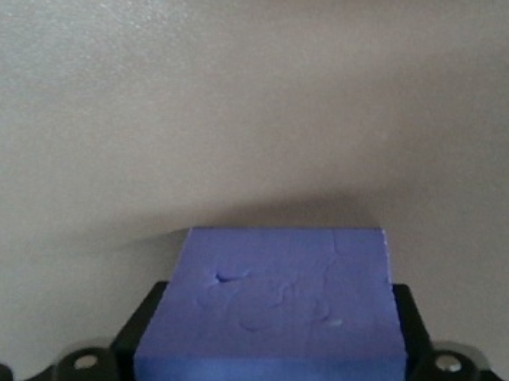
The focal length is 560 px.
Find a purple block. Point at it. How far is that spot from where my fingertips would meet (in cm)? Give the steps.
Where the fingertips would meet: at (280, 329), depth ≈ 16.4 cm
Purple block: at (271, 353), depth ≈ 11.7 cm
Ahead = object depth − fingertip depth = 11.7 − 16.4 = -4.7 cm
Right of the fingertips ≈ 0.1 cm
Down from the fingertips ≈ -1.3 cm
Total distance = √(ahead² + right² + down²) = √((-4.7)² + 0.1² + (-1.3)²) = 4.9 cm
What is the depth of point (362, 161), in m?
0.17
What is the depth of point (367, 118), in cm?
16.2
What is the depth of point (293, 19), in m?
0.15
